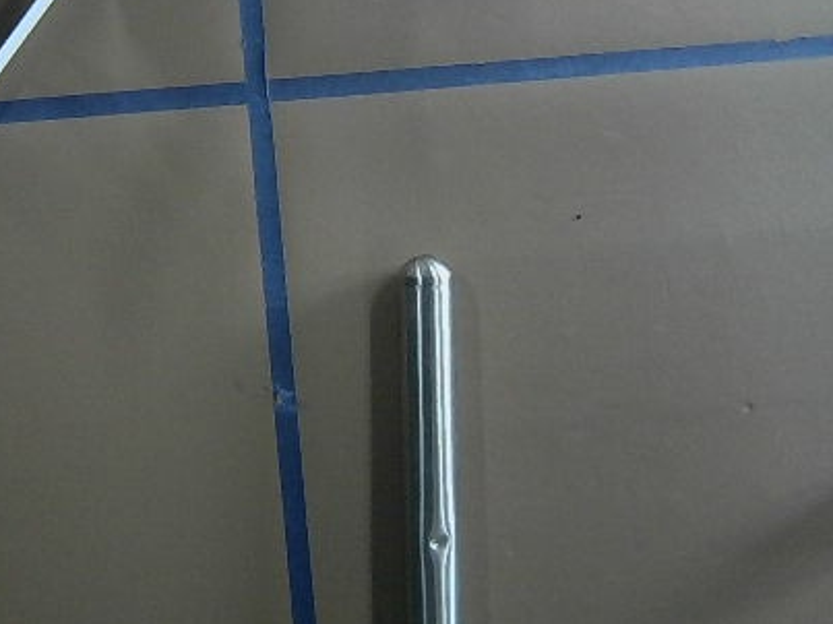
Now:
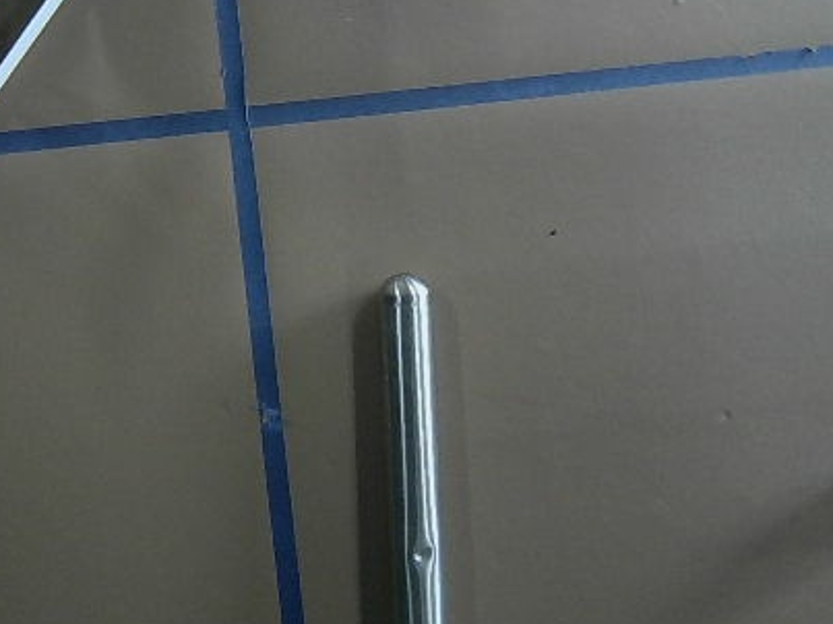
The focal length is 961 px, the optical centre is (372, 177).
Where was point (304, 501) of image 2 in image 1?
[317, 485]
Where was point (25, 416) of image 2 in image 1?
[33, 392]
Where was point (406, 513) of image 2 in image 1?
[421, 500]
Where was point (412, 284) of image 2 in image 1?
[434, 266]
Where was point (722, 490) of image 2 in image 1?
[742, 483]
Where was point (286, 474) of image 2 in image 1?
[299, 457]
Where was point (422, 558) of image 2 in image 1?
[438, 546]
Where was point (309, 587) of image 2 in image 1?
[320, 573]
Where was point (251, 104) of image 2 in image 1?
[271, 77]
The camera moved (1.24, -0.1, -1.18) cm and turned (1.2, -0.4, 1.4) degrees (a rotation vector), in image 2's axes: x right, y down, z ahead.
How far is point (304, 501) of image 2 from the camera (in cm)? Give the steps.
In image 1: (317, 485)
Lens distortion: small
Without the rotation = (317, 485) rotated by (-1.2, 0.4, -1.4) degrees = (331, 508)
Parallax in x = 331 − 304 = 27 px
Pixels from centre = 331 − 372 = -41 px
Depth = (focal length × move right − pixels from centre × move ahead) ÷ parallax = (961 × 1.24 − (-41) × (-1.18)) ÷ 27 = (1191.64 − 48.38) ÷ 27 = 1143.26 ÷ 27 = 42.3 cm
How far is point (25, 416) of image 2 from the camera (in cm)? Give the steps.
In image 1: (33, 392)
Lens distortion: small
Without the rotation = (33, 392) rotated by (-1.2, 0.4, -1.4) degrees = (44, 421)
Parallax in x = 44 − 25 = 19 px
Pixels from centre = 44 − 372 = -328 px
Depth = (focal length × move right − pixels from centre × move ahead) ÷ parallax = (961 × 1.24 − (-328) × (-1.18)) ÷ 19 = (1191.64 − 387.04) ÷ 19 = 804.6 ÷ 19 = 42.3 cm
